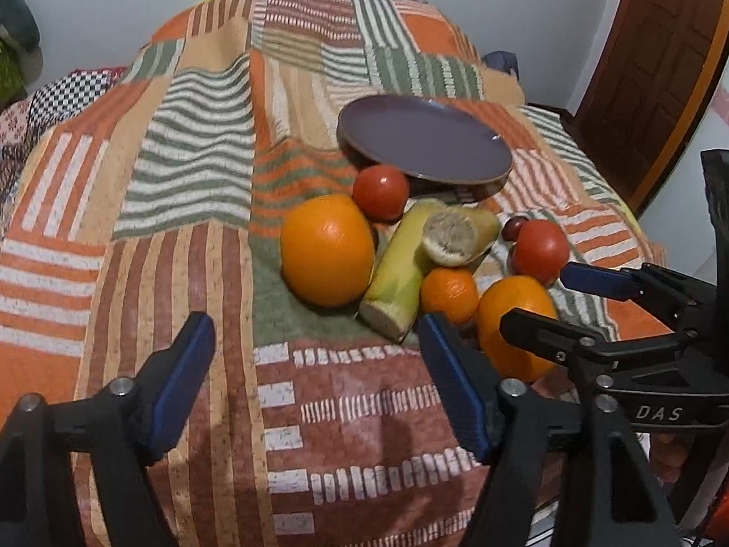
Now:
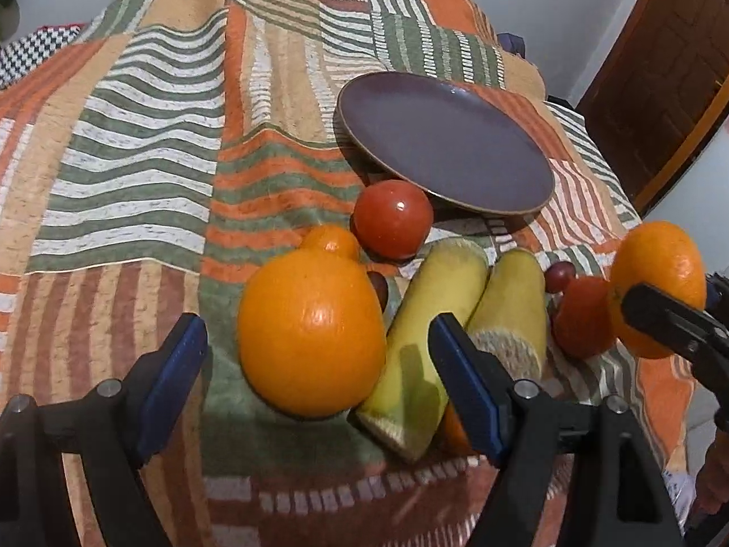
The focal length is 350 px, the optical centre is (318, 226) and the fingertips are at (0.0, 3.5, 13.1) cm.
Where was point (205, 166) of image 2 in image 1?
[245, 169]
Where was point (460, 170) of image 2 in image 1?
[435, 160]
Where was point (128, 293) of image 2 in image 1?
[200, 240]
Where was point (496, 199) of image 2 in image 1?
[461, 174]
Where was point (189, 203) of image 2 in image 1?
[237, 190]
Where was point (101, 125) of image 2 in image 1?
[162, 142]
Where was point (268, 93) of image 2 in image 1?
[287, 115]
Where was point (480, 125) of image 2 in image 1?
[452, 127]
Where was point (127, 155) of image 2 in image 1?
[184, 163]
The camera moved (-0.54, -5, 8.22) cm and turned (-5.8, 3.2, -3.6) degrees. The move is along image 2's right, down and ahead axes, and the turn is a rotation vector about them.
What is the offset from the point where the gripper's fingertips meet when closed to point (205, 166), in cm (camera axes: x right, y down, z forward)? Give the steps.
In image 1: (245, 169)
Lens distortion: small
Corrected for the turn = (245, 169) rotated by (5.8, -3.2, 3.6) degrees = (227, 126)
Shift in y = 126 − 166 = -40 px
Pixels from centre = 126 − 226 = -100 px
Depth = (focal length × move down − pixels from centre × move ahead) / shift = (350 × (-5) − (-100) × 8.22) / (-40) = (-1750 − (-822)) / (-40) = -928 / (-40) = 23.2 cm
Right of the camera ≈ -7.9 cm
Down from the camera ≈ -4.2 cm
Offset = (right, down, depth) − fingertips = (-7.9, -4.2, 23.2) − (0.0, 3.5, 13.1) = (-7.9, -7.7, 10.1) cm
Between the fingers? no
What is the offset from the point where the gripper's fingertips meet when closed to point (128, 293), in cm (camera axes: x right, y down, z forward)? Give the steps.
In image 1: (200, 240)
Lens distortion: too large to triangulate
Depth by eye ≈ 14.1 cm
Right of the camera ≈ -8.7 cm
Down from the camera ≈ 3.1 cm
Offset = (right, down, depth) − fingertips = (-8.7, 3.1, 14.1) − (0.0, 3.5, 13.1) = (-8.7, -0.4, 1.0) cm
Between the fingers? no
